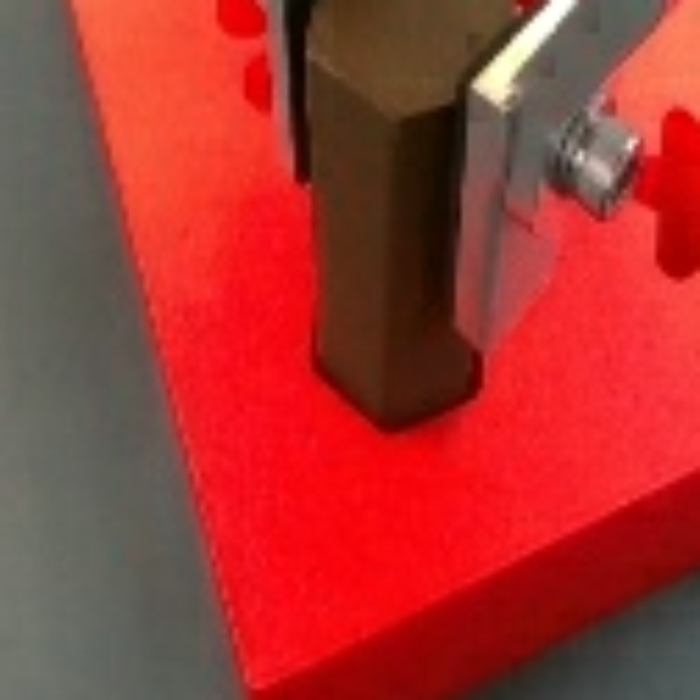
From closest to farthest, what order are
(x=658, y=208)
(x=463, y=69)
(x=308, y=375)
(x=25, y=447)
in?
(x=463, y=69), (x=308, y=375), (x=658, y=208), (x=25, y=447)

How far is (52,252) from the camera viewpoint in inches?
9.26

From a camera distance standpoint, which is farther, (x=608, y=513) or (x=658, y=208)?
(x=658, y=208)

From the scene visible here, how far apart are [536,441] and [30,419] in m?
0.126

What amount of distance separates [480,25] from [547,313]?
56 mm

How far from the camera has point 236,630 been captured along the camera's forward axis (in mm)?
139

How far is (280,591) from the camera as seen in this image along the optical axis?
0.464 ft

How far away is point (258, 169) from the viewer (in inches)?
7.22

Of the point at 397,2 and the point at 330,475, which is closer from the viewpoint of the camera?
the point at 397,2

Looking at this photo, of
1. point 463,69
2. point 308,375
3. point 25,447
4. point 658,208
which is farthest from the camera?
point 25,447

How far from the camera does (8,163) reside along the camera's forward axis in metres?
0.249

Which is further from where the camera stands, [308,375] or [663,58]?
[663,58]

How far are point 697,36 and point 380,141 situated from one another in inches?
4.80

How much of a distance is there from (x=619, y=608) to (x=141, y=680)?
0.105 metres

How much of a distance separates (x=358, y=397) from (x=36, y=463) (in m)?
0.094

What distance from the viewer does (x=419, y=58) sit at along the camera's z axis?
12.0cm

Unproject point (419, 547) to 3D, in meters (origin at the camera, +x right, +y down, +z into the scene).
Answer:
(0.012, 0.025, 0.145)

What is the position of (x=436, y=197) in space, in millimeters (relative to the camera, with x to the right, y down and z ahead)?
(13, -16, 126)

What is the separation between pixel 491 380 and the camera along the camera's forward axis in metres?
0.160

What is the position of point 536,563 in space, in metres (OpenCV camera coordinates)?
(0.032, 0.028, 0.149)

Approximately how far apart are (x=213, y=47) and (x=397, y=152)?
95 mm

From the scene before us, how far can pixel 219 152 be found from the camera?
7.30 inches

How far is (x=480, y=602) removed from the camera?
15.0 cm
